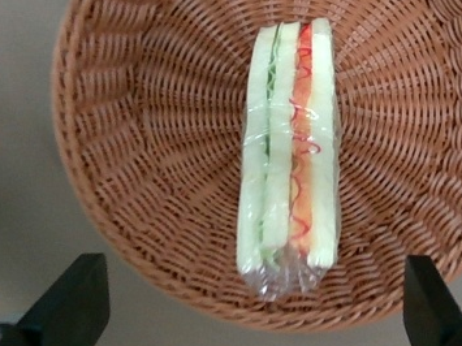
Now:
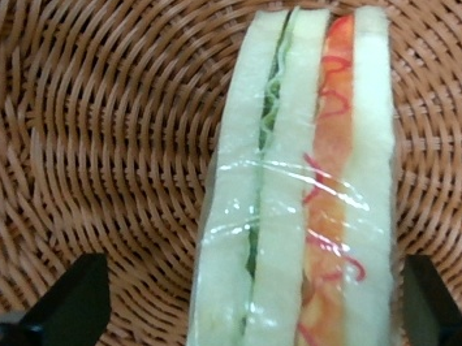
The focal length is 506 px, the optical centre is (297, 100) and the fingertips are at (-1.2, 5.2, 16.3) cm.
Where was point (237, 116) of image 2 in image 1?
[254, 84]
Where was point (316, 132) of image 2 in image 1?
[294, 87]
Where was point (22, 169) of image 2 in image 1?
[140, 133]
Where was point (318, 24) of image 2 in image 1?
[293, 31]
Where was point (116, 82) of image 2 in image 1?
[188, 76]
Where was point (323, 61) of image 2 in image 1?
[298, 51]
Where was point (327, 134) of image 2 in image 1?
[299, 87]
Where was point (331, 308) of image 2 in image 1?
[305, 164]
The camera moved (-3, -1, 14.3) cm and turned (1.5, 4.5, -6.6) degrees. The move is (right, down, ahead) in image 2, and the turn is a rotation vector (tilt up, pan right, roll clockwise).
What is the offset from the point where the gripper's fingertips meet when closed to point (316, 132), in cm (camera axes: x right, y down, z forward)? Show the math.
Match in image 1: (294, 87)
Lens distortion: small
With the camera's turn undone = (294, 87) rotated by (-1.5, -4.5, 6.6) degrees = (255, 98)
Parallax in x = 255 − 316 = -61 px
Pixels from centre = 255 − 297 = -42 px
Depth = (focal length × move right − pixels from centre × move ahead) / parallax = (506 × (-3) − (-42) × 14.3) / (-61) = (-1518 − (-600.6)) / (-61) = -917.4 / (-61) = 15.0 cm
Right of the camera = (x − centre x) × depth / focal length = (316 − 297) × 15.0 / 506 = 0.6 cm
Down from the camera = (y − centre y) × depth / focal length = (132 − 100) × 15.0 / 506 = 0.9 cm
From the fingertips = (right, down, depth) − fingertips = (0.6, 0.9, 15.0) − (-1.2, 5.2, 16.3) = (1.8, -4.3, -1.3) cm
Would the fingertips close on that exact spot? no
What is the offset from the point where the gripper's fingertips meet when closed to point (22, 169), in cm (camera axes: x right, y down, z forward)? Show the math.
Match in image 1: (140, 133)
Lens distortion: small
With the camera's turn undone = (140, 133) rotated by (-1.5, -4.5, 6.6) degrees = (91, 126)
Parallax in x = 91 − 22 = 69 px
Pixels from centre = 91 − 297 = -206 px
Depth = (focal length × move right − pixels from centre × move ahead) / parallax = (506 × (-3) − (-206) × 14.3) / 69 = (-1518 − (-2945.8)) / 69 = 1427.8 / 69 = 20.7 cm
Right of the camera = (x − centre x) × depth / focal length = (22 − 297) × 20.7 / 506 = -11.2 cm
Down from the camera = (y − centre y) × depth / focal length = (169 − 100) × 20.7 / 506 = 2.8 cm
From the fingertips = (right, down, depth) − fingertips = (-11.2, 2.8, 20.7) − (-1.2, 5.2, 16.3) = (-10.0, -2.4, 4.4) cm
Would the fingertips close on that exact spot? no
